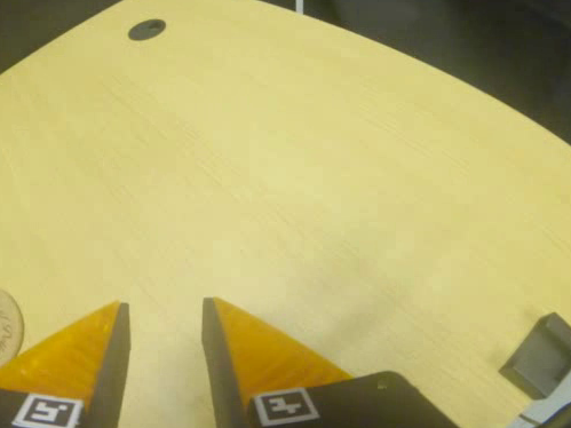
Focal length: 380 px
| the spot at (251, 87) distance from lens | 37 centimetres. |
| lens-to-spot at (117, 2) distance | 52 centimetres. |
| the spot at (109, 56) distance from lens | 43 centimetres. |
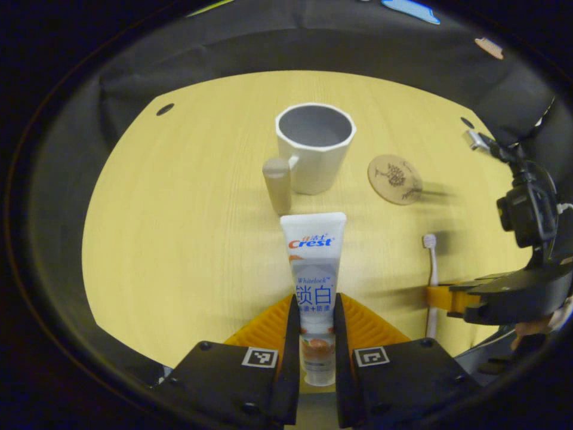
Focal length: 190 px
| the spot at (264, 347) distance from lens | 7 centimetres. |
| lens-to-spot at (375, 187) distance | 25 centimetres. |
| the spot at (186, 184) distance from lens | 28 centimetres. |
